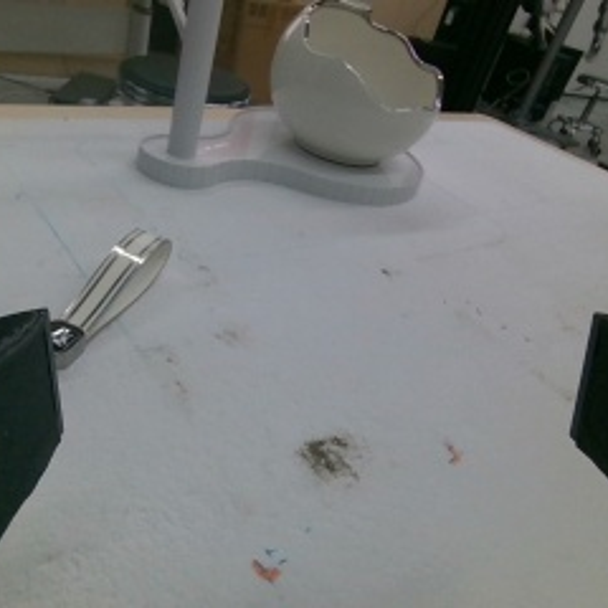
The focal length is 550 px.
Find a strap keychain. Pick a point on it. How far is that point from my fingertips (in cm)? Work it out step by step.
Where the fingertips would meet: pixel (308, 340), depth ≈ 11.4 cm
Strap keychain: pixel (127, 272), depth ≈ 24.6 cm
Ahead = object depth - fingertip depth = 24.6 - 11.4 = 13.2 cm
Right of the fingertips ≈ -6.9 cm
Down from the fingertips ≈ -2.2 cm
Straight-line distance = √(ahead² + right² + down²) = √(13.2² + (-6.9)² + (-2.2)²) = 15.1 cm
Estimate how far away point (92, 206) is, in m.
0.321
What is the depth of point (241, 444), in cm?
20.4
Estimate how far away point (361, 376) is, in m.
0.251
